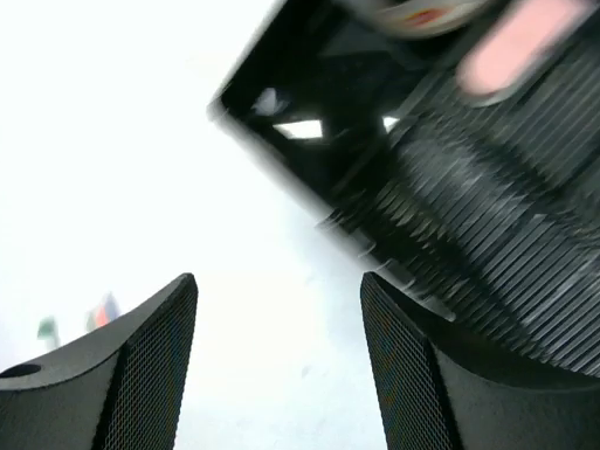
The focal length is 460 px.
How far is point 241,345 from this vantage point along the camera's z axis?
13.22 inches

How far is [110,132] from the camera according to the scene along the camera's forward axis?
1.135 ft

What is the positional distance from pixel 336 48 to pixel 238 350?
21.8cm

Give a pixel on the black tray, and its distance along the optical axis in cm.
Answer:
(508, 233), 25.9 cm

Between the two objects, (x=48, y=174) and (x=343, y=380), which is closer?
(x=343, y=380)

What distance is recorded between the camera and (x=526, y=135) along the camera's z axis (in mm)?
247

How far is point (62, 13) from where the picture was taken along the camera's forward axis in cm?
34.5

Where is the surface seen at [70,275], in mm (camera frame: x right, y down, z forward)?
(-194, 43, 381)

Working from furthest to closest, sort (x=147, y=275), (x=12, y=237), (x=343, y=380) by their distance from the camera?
1. (x=12, y=237)
2. (x=147, y=275)
3. (x=343, y=380)

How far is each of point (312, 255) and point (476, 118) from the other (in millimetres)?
130

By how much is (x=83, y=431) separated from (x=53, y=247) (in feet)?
1.21

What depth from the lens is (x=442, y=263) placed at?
0.27 m

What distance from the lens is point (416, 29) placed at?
222 millimetres

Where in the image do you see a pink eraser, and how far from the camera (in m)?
(519, 28), 0.215 m

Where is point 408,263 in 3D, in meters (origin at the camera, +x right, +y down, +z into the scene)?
(0.061, 0.022, 0.263)

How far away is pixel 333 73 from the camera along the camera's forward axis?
0.902 feet

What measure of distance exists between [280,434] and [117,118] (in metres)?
0.27

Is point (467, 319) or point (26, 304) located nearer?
point (467, 319)

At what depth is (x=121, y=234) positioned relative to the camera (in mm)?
357
